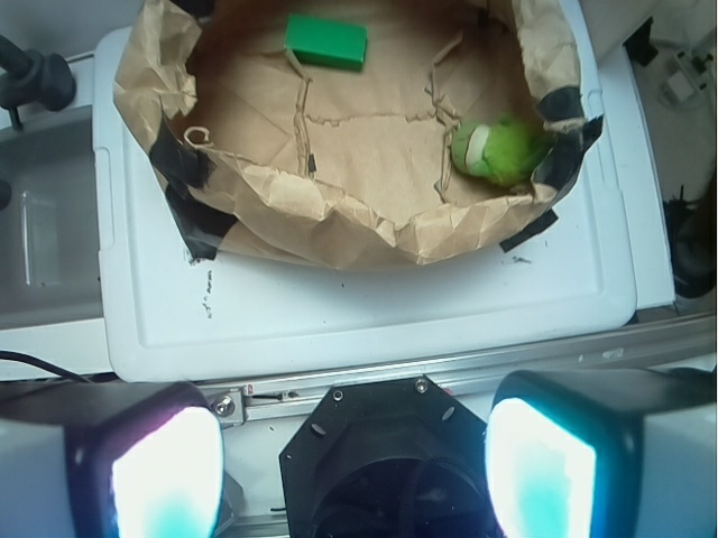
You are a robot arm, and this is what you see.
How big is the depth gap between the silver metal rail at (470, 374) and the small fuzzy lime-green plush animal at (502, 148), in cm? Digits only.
3.9
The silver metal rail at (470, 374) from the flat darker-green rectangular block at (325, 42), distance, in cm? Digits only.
28.1
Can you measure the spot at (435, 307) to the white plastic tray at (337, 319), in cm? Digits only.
7.7
